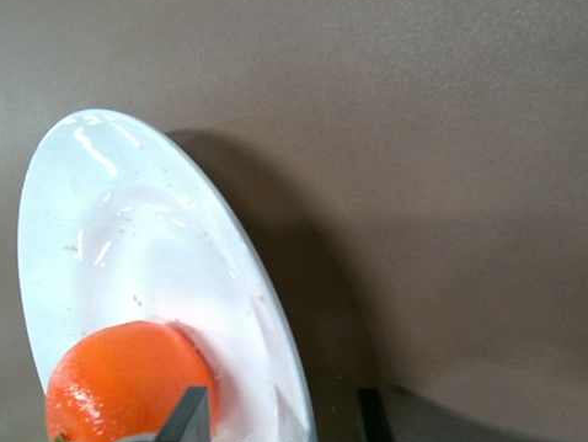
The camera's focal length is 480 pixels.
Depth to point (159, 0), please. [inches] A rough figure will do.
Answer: I'd say 8 in.
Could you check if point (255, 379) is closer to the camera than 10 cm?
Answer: no
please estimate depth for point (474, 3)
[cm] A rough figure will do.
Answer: I'd estimate 12 cm.
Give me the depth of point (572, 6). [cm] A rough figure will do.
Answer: Somewhere near 11 cm.
